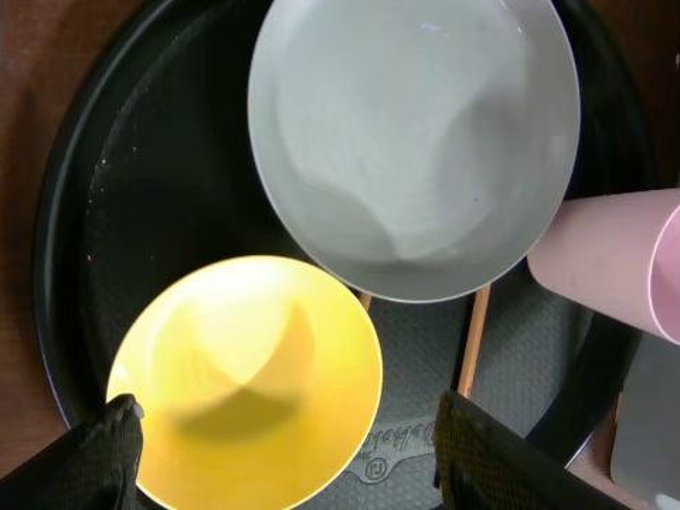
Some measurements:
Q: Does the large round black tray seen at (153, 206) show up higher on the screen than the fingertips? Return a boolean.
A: True
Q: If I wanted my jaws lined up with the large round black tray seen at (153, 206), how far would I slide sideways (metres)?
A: Left 0.065 m
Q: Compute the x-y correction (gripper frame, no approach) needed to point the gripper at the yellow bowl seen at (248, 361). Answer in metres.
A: Left 0.021 m, then down 0.082 m
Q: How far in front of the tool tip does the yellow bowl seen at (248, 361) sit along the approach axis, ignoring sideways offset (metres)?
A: Around 0.120 m
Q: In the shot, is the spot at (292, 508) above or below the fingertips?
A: Below
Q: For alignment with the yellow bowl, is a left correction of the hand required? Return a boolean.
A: True
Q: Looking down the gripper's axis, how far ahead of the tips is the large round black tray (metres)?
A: Around 0.136 m
